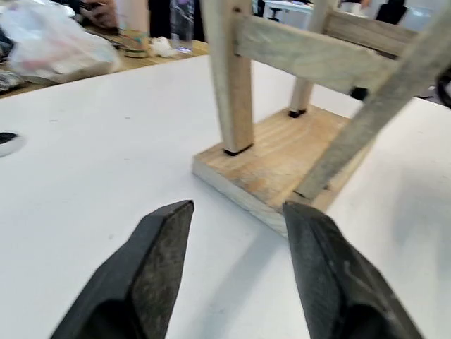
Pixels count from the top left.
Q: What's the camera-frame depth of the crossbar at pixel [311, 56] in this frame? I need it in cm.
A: Depth: 12.0 centimetres.
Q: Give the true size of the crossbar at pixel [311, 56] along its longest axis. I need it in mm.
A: Probably 92 millimetres.
